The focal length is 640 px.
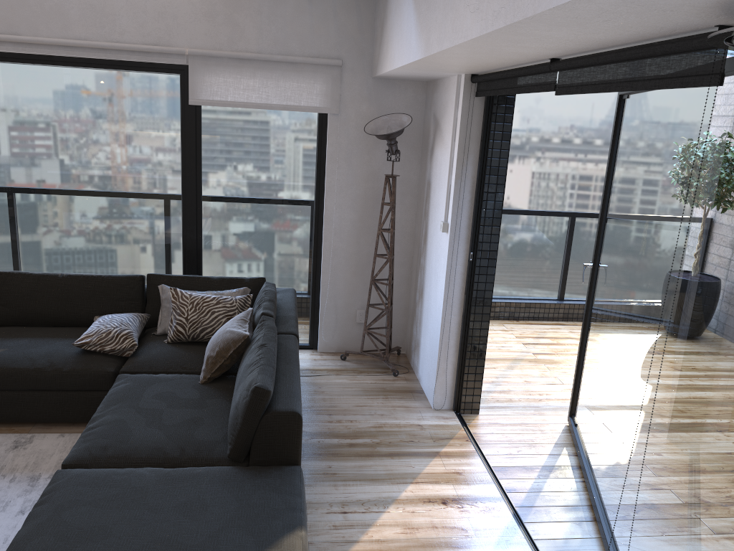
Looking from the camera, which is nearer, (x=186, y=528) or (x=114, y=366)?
(x=186, y=528)

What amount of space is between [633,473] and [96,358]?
2.84 m

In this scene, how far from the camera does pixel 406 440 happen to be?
3.66m

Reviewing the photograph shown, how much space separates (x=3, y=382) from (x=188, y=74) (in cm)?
229

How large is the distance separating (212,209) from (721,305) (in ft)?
11.7

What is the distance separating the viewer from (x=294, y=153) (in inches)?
181

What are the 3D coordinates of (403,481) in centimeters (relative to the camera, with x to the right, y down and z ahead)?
(19, 100, 325)

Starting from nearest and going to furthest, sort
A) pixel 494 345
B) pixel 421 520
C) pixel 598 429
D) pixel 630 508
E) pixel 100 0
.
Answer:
1. pixel 630 508
2. pixel 421 520
3. pixel 598 429
4. pixel 100 0
5. pixel 494 345

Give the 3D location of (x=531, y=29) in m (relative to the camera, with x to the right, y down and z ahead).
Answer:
(0.46, -0.72, 1.78)

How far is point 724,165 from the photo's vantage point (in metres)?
1.98

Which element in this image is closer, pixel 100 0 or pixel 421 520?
pixel 421 520

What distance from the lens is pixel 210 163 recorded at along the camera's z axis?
455cm

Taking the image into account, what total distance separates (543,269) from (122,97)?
4.01 m

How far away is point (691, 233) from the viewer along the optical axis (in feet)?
7.26

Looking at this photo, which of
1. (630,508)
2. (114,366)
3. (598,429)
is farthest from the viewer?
(114,366)

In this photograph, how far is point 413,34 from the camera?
9.84 feet

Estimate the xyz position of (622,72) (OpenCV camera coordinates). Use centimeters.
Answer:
(81, -68, 202)

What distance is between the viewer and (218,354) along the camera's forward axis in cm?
339

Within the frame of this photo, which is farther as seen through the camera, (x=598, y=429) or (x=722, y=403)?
(x=598, y=429)

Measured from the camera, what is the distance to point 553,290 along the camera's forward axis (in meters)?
6.26

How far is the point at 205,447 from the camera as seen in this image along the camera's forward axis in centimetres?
275

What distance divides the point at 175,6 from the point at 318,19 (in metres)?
0.94

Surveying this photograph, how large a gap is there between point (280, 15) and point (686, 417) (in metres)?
3.53
